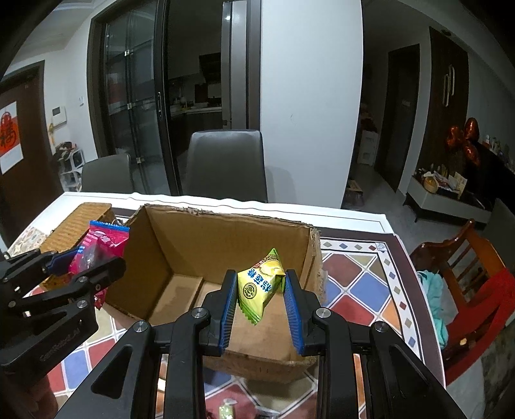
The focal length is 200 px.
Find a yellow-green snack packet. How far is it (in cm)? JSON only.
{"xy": [258, 282], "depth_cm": 11.0}
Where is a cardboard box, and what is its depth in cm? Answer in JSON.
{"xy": [179, 253], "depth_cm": 28.9}
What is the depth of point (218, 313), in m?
0.078
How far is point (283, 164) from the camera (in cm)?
124.8
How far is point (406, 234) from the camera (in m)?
1.540
